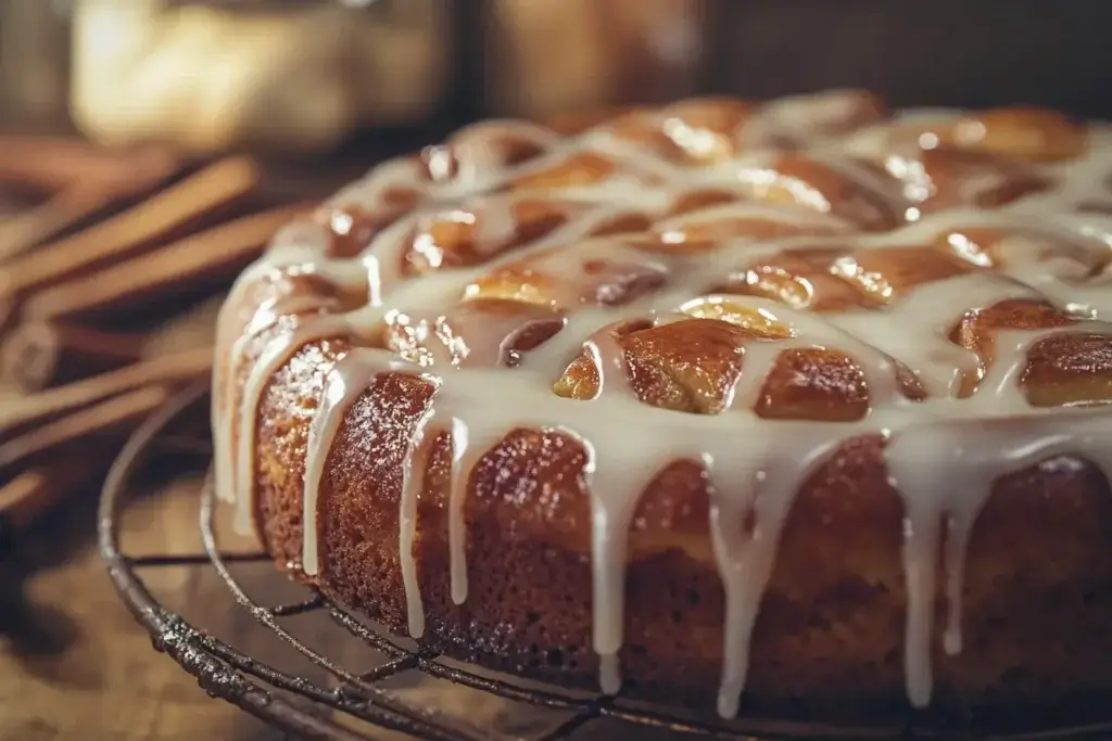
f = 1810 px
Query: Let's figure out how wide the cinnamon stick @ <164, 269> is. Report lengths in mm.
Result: 12
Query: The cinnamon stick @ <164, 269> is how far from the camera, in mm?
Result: 450
